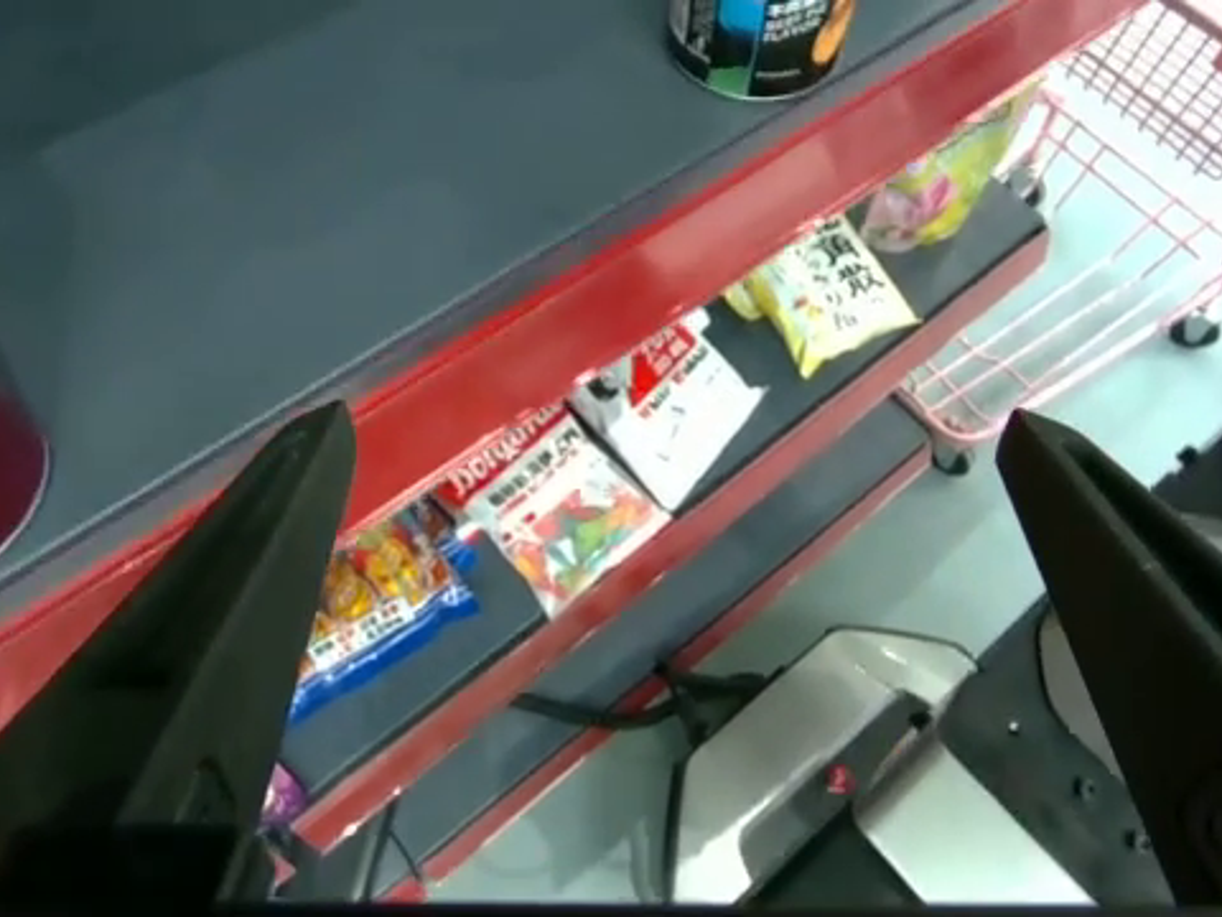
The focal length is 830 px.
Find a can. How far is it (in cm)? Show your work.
Position in the image: (754, 47)
Opposite edges: (673, 49), (841, 49)
Size in the image = 841 - 673 = 168 px
Real size ~ 5.9 cm
Distance = focal length * real size / size in the image = 830 * 5.9 / 168 = 29.1 cm
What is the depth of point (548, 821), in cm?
103.0
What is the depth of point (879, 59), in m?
0.309
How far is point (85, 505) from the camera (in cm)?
22.3
